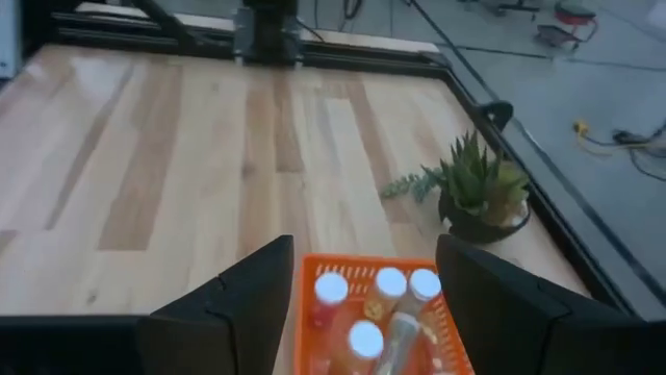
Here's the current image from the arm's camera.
How far forward must the end effector still travel before its fingertips come level with the basket near (391, 273), in millimetres? Answer: 150mm
which way to nudge the arm for the basket near (391, 273), left or right Answer: Right
In this camera frame, is the basket near (391, 273) above or below where the gripper is pointing, i.e. should it move up or down? Answer: Down
